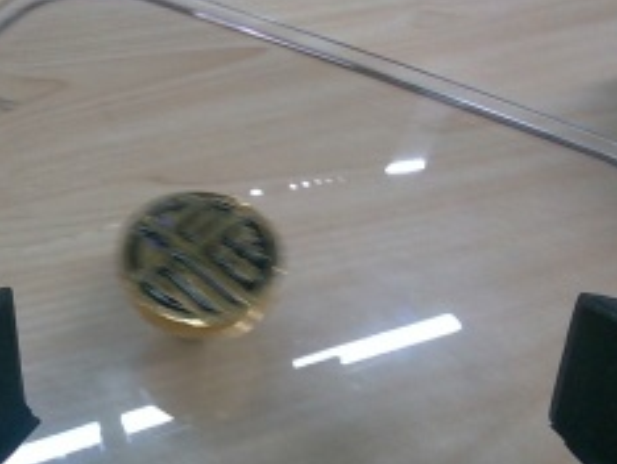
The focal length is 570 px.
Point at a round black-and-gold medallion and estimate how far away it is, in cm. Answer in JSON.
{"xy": [201, 257], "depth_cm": 11.3}
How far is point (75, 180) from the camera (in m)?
0.166
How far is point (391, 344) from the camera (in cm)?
14.4
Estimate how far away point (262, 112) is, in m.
0.188
